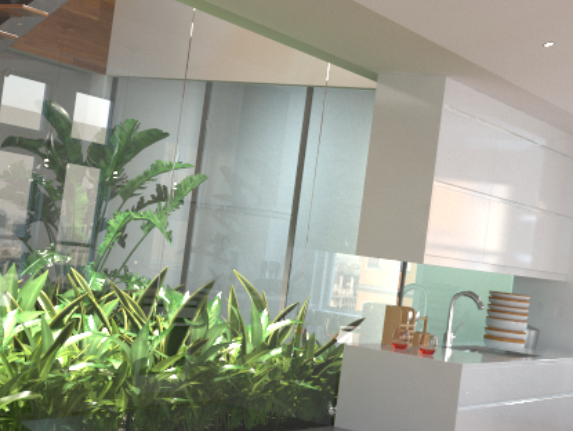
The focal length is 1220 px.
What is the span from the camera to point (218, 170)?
5347 mm

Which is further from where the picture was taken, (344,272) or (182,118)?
(344,272)

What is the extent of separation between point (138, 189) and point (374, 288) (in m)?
2.27

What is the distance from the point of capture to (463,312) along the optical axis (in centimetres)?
796

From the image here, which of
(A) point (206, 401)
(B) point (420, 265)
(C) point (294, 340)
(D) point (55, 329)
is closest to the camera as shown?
(D) point (55, 329)

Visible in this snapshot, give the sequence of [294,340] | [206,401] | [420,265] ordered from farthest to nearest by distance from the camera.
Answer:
1. [420,265]
2. [294,340]
3. [206,401]

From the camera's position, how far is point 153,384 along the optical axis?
509cm

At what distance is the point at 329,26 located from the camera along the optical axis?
5.37m

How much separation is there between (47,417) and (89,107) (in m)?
1.16

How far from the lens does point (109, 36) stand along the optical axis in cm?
461

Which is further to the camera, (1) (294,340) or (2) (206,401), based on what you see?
(1) (294,340)

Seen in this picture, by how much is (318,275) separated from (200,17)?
167 centimetres

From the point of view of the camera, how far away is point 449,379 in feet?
20.4

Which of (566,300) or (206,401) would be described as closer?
(206,401)

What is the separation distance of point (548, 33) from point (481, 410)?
81.1 inches

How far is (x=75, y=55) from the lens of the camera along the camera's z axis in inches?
176

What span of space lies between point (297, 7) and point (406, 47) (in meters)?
0.82

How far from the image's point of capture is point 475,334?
26.9 feet

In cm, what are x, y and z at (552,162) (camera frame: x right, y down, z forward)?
(173, -35, 796)

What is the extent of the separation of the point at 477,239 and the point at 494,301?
1095 mm

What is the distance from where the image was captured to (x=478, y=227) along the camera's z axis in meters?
6.95

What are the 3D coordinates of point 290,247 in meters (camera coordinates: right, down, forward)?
(0.02, 0.16, 5.95)

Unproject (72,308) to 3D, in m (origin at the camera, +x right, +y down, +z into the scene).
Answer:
(-0.80, 0.35, 4.59)
